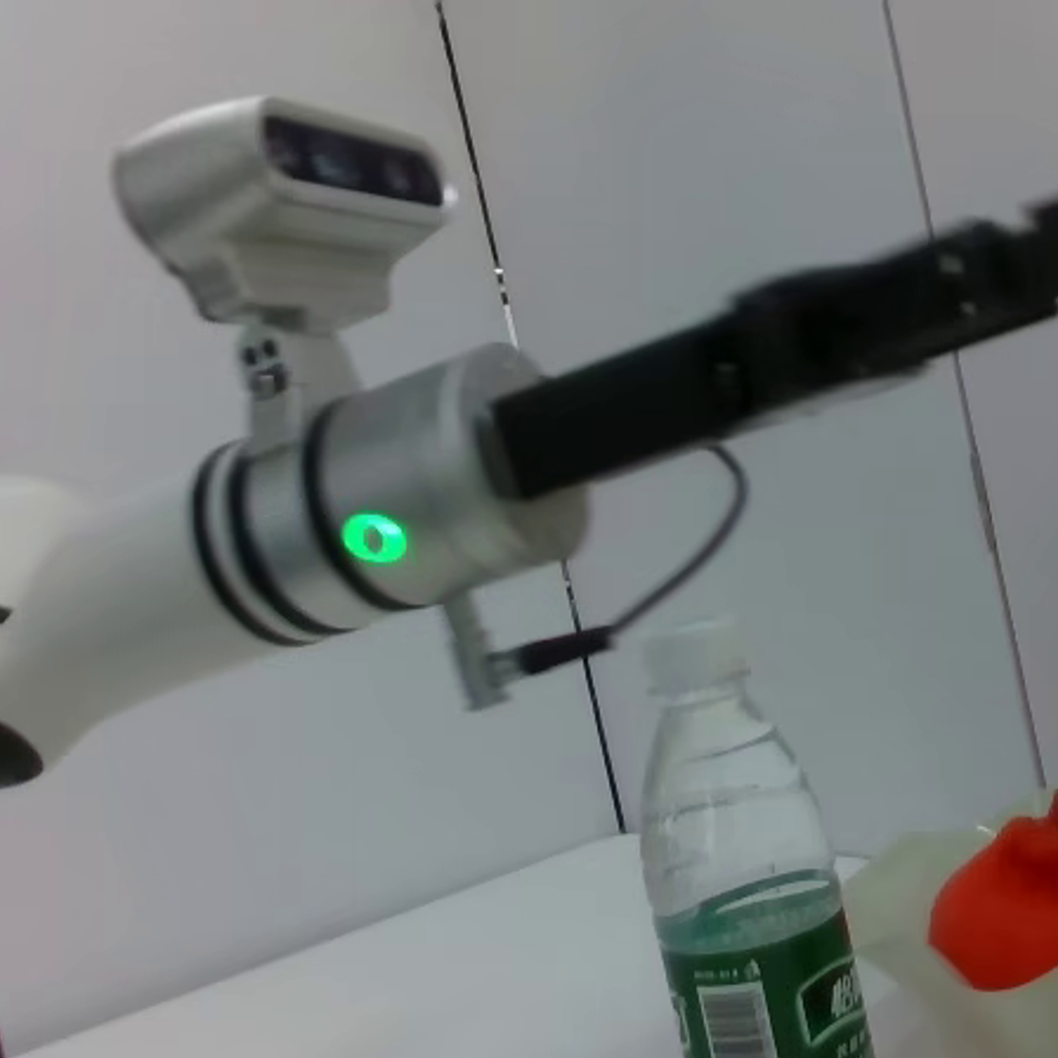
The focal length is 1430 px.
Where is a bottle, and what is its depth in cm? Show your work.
Location: (738, 860)
Edge pixels: (652, 906), (833, 868)
Apparent size = √((833 - 652)² + (906 - 868)²) = 185 px
True size ≈ 5.7 cm
Distance from the camera = focal length × true size / apparent size = 1430 × 5.7 / 185 = 44.1 cm
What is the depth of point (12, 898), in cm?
79.2
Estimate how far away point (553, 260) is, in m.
0.94
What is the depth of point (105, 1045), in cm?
75.3
